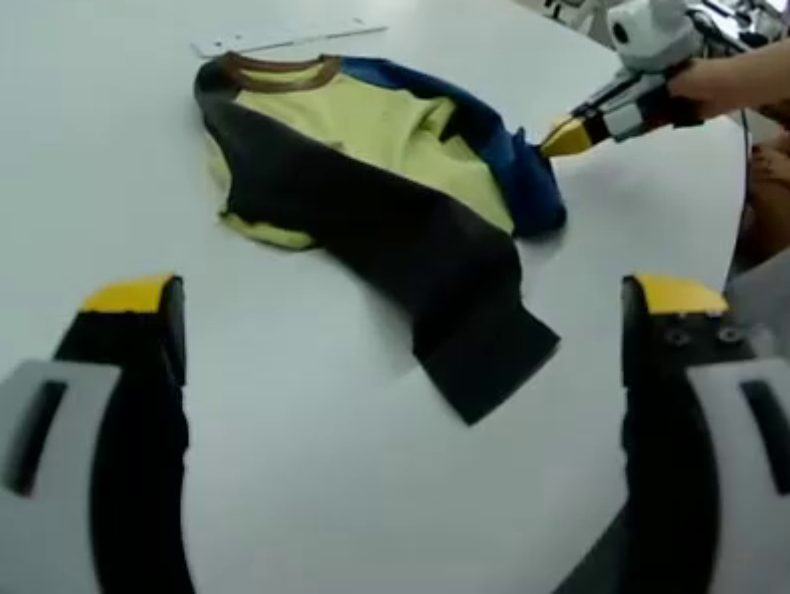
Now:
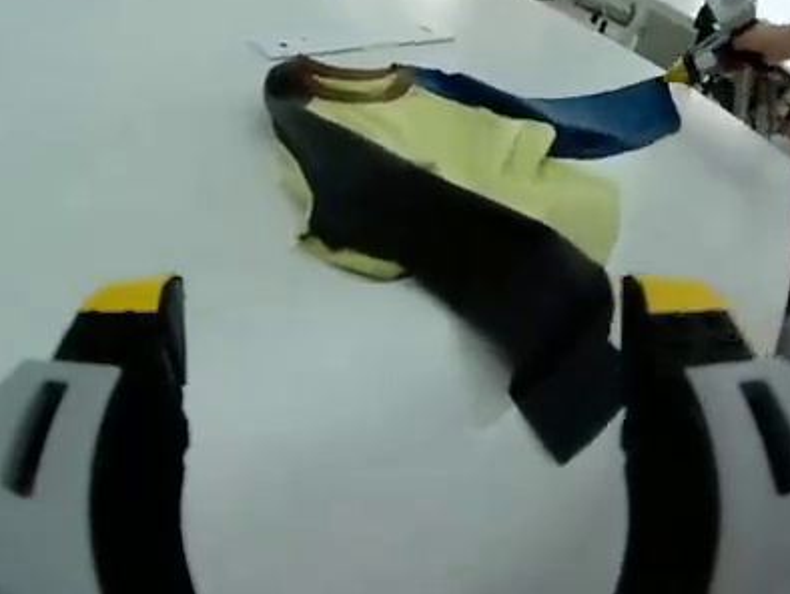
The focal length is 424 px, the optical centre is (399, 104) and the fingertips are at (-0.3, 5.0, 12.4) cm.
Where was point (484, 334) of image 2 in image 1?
[388, 298]
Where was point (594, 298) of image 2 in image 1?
[495, 260]
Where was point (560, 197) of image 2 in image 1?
[465, 168]
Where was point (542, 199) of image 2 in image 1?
[446, 171]
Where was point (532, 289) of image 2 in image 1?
[429, 253]
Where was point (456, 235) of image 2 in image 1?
[358, 206]
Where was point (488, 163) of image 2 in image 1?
[392, 140]
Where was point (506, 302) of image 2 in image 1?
[406, 266]
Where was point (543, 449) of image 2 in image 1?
[449, 408]
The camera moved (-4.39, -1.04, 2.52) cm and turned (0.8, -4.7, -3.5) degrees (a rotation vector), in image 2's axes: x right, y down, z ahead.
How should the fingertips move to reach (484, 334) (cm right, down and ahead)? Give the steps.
Match in image 1: (388, 298)
Lens distortion: too large to triangulate
Depth ≈ 22.9 cm
Right of the camera ≈ 5.2 cm
Down from the camera ≈ 14.1 cm
Offset = (right, down, depth) - fingertips = (5.2, 14.1, 22.9) - (-0.3, 5.0, 12.4) = (5.5, 9.1, 10.5) cm
Is that point where the fingertips would close? no
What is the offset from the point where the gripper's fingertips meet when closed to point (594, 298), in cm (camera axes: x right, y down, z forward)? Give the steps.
Match in image 1: (495, 260)
Lens distortion: too large to triangulate
Depth ≈ 22.2 cm
Right of the camera ≈ 12.0 cm
Down from the camera ≈ 11.9 cm
Offset = (right, down, depth) - fingertips = (12.0, 11.9, 22.2) - (-0.3, 5.0, 12.4) = (12.3, 6.9, 9.8) cm
Is that point where the fingertips would close? no
